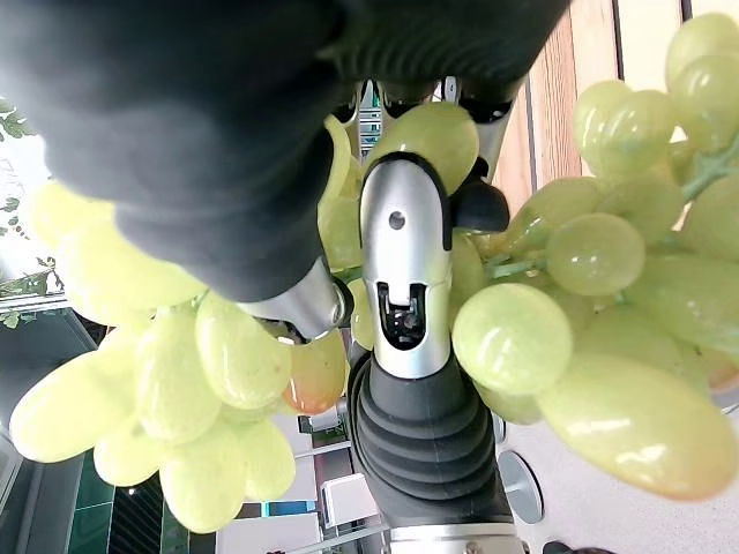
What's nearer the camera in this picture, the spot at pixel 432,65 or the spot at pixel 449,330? spot at pixel 432,65
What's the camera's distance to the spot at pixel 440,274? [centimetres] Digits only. 9.8
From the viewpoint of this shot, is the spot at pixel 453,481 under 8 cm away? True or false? False
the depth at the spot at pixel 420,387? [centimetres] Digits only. 12.1
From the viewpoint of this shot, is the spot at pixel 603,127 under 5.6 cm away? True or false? False
